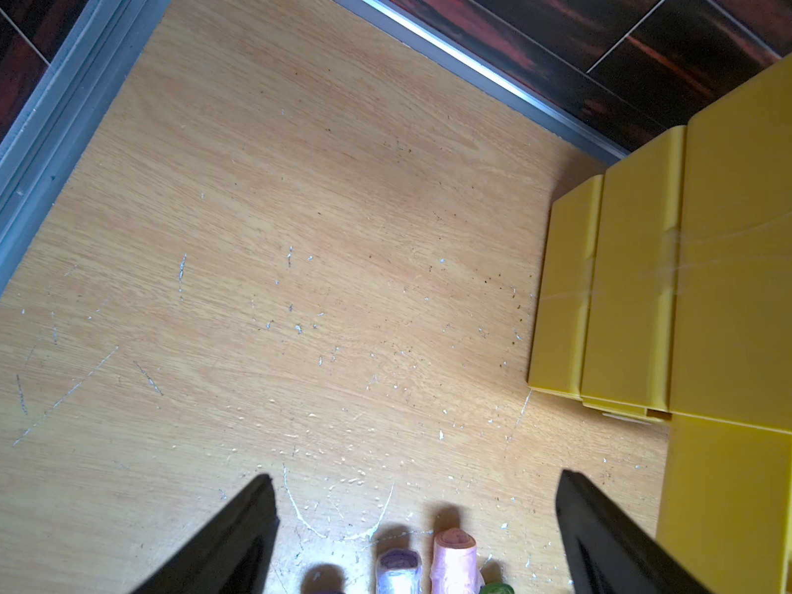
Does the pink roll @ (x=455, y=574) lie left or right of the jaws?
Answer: right
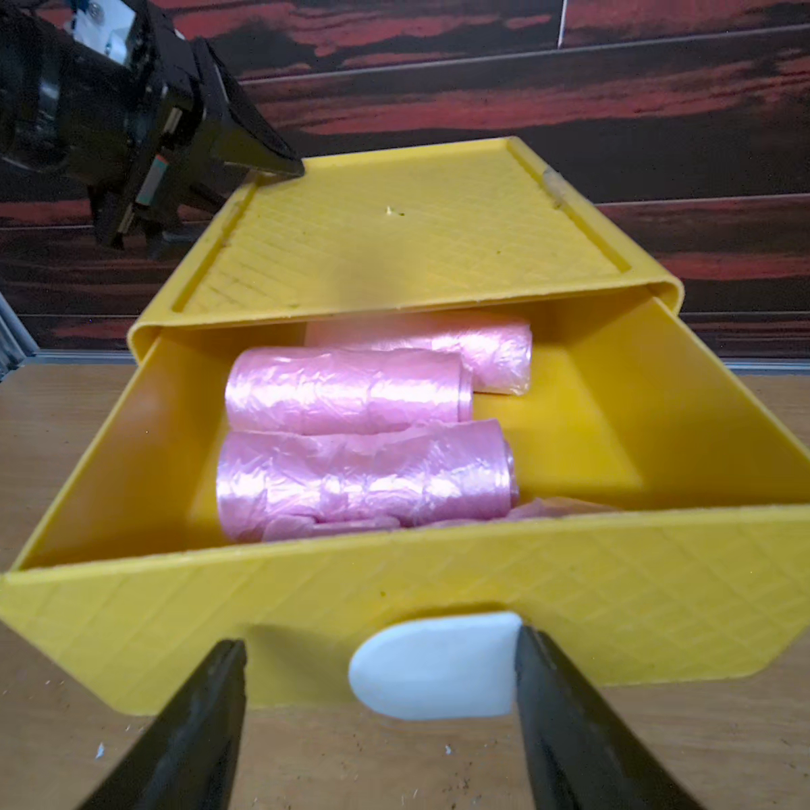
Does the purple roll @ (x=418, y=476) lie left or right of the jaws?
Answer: right
